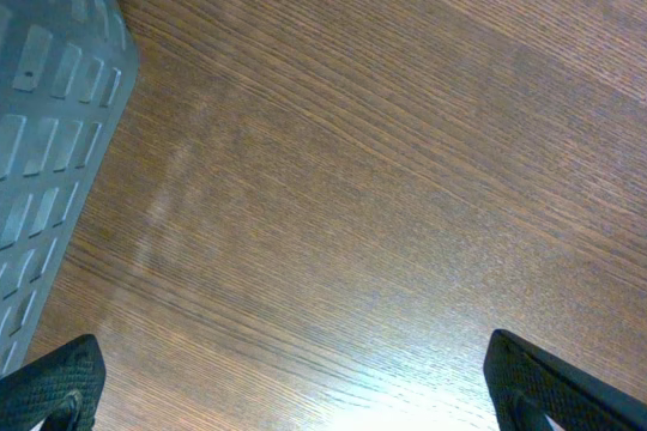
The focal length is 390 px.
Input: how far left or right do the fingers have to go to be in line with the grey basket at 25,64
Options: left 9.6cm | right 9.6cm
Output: left 9.6cm
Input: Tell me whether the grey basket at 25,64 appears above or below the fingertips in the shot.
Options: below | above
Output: above
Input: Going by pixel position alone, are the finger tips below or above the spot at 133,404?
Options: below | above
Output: above
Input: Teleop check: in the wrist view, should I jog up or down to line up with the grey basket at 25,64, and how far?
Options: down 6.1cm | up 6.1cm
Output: up 6.1cm
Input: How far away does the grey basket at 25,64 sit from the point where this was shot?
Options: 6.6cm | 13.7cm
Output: 13.7cm
